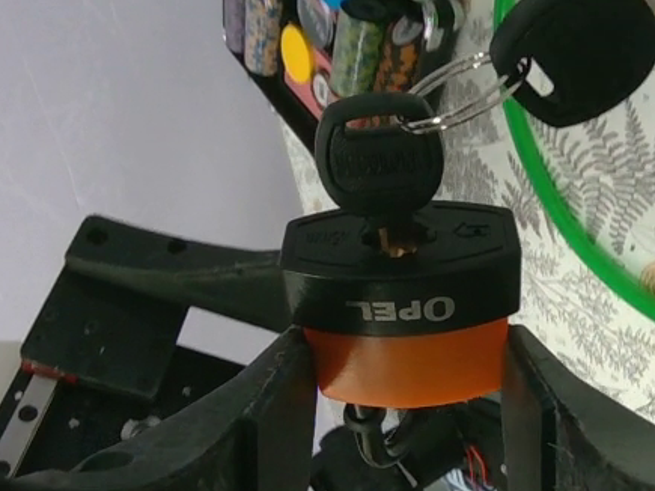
measured depth of the orange padlock @ x=402, y=324 = 12.0 cm
the point at x=584, y=473 vs the point at x=425, y=381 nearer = the point at x=584, y=473
est. distance the point at x=425, y=381 to the orange padlock @ x=402, y=324 = 1.5 cm
the point at x=89, y=309 depth (from camera) = 26.2 cm
